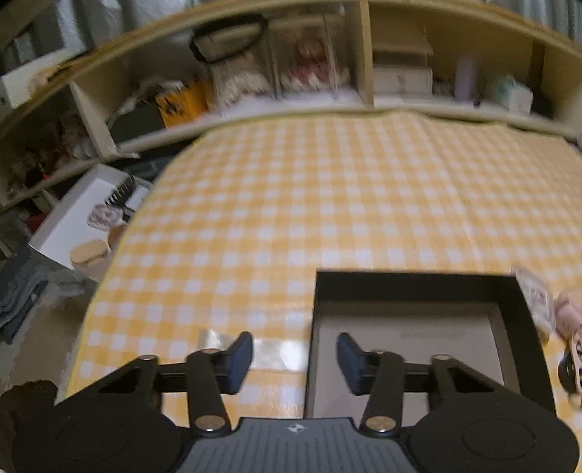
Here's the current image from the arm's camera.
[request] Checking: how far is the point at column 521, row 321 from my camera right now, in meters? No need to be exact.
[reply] Its depth is about 0.20 m.
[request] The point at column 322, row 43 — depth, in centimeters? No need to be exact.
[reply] About 56 cm.
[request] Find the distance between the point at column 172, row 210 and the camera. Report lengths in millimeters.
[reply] 428 mm from the camera.
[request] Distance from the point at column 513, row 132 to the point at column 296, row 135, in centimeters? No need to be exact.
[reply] I'd say 52 cm.
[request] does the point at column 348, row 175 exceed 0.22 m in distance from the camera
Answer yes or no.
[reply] yes
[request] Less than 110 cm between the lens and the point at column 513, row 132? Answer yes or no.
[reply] yes
